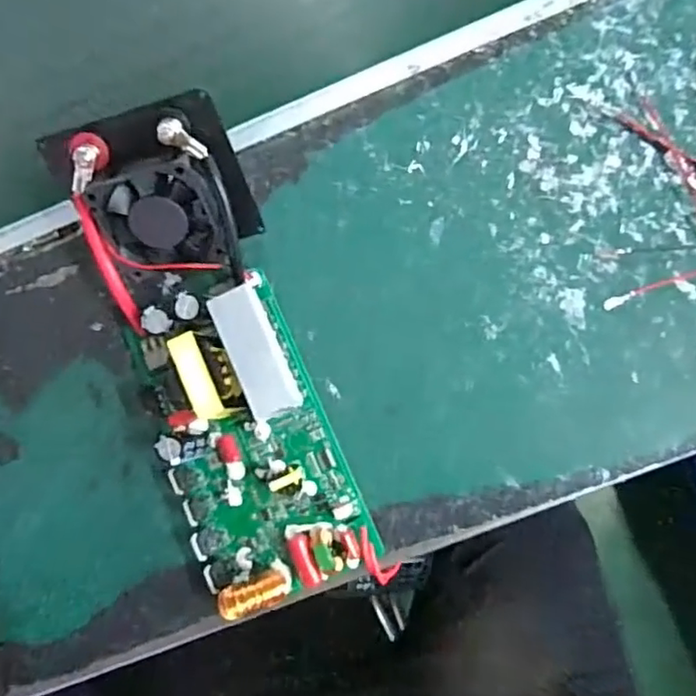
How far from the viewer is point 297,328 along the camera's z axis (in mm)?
375

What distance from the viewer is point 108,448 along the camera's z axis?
0.387 metres

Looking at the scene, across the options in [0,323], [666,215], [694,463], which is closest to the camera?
[666,215]

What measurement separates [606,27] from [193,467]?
36.4cm

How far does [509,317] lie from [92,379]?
26.3 centimetres

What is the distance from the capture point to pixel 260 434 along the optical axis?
368 millimetres

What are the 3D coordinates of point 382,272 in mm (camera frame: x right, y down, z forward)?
(21, -46, 374)

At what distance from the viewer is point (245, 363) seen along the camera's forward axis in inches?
12.77

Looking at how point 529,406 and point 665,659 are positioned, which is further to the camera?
point 665,659

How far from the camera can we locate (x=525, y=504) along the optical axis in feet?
1.171

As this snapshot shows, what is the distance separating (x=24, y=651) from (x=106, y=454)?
5.08 inches

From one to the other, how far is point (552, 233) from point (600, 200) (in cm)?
3.4

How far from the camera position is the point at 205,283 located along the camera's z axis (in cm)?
38.2

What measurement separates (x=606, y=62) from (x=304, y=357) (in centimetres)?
25.3

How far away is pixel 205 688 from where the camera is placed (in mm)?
537

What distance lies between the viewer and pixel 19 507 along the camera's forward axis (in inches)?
15.37

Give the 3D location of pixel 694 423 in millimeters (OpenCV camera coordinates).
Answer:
(196, 42, 348)

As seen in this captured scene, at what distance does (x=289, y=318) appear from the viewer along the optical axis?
14.80 inches

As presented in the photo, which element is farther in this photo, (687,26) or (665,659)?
(665,659)

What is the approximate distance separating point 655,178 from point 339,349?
0.211 meters

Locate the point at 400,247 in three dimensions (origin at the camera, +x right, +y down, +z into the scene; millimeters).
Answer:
(32, -61, 374)

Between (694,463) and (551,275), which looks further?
(694,463)

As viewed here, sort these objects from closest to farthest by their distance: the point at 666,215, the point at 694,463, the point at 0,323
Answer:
the point at 666,215
the point at 0,323
the point at 694,463
